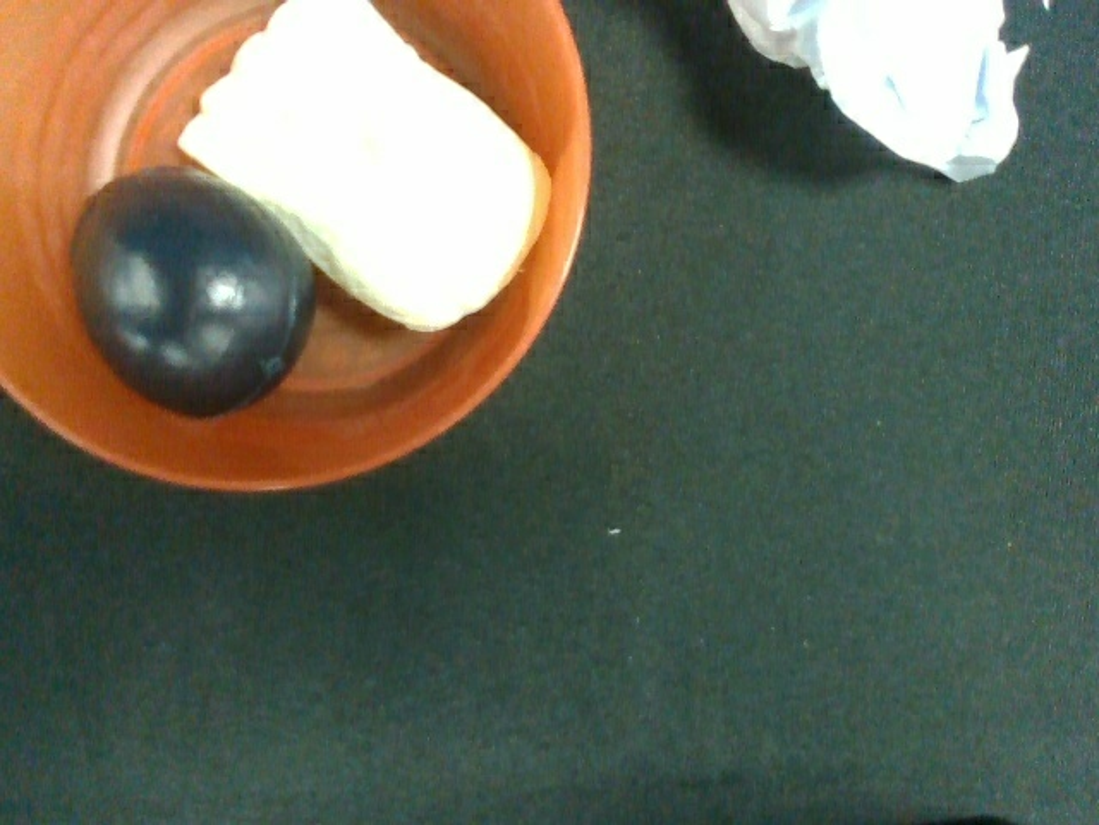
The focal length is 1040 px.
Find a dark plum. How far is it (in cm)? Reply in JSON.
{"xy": [194, 289], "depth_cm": 19.0}
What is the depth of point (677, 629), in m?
0.229
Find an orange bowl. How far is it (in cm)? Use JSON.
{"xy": [514, 327], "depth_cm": 19.2}
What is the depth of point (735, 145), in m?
0.228
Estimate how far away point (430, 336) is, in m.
0.226
